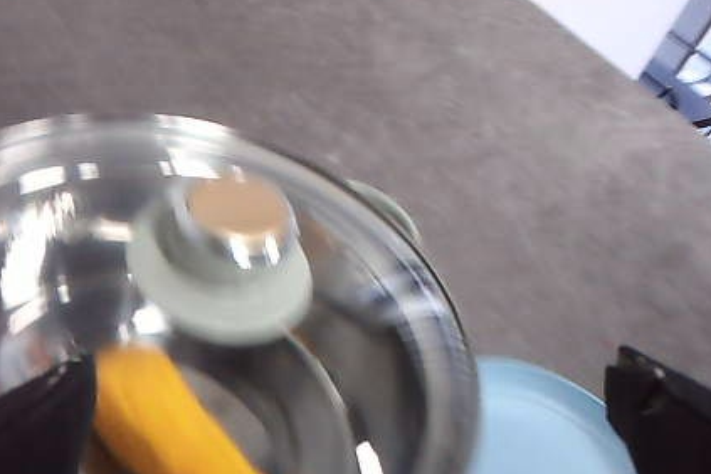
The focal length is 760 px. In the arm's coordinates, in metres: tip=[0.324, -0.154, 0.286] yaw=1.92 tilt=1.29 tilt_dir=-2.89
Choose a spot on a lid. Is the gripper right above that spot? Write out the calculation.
Lid: at (9, 222)
Going straight down, the gripper lands: below the picture
Offset right in the picture ≈ -0.111 m
Offset up in the picture ≈ 0.172 m
Picture right, in the arm's axes = (cos(yaw), sin(yaw)) = (cos(1.92), sin(1.92)) = (-0.342, 0.940)
Picture up, in the arm's axes = (-sin(yaw), cos(yaw)) = (-0.940, -0.342)
Move = offset right × picture right + offset up × picture up = -0.111 × (-0.342, 0.940) + 0.172 × (-0.940, -0.342) = (-0.124, -0.163) m
Goal = tip + move = (0.324, -0.154) + (-0.124, -0.163) = (0.200, -0.317) m
Distance to move = √((-0.124)² + (-0.163)²) = 0.205 m
Lined up (within 0.02 m)? 0.205 ≥ 0.02, so no
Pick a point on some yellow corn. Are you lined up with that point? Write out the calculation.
Yellow corn: at (200, 463)
Going straight down, the gripper lands: below the picture
Offset right in the picture ≈ -0.009 m
Offset up in the picture ≈ 0.101 m
Picture right, in the arm's axes = (cos(yaw), sin(yaw)) = (cos(1.92), sin(1.92)) = (-0.342, 0.940)
Picture up, in the arm's axes = (-sin(yaw), cos(yaw)) = (-0.940, -0.342)
Move = offset right × picture right + offset up × picture up = -0.009 × (-0.342, 0.940) + 0.101 × (-0.940, -0.342) = (-0.092, -0.043) m
Goal = tip + move = (0.324, -0.154) + (-0.092, -0.043) = (0.232, -0.197) m
Distance to move = √((-0.092)² + (-0.043)²) = 0.102 m
Lined up (within 0.02 m)? 0.102 ≥ 0.02, so no
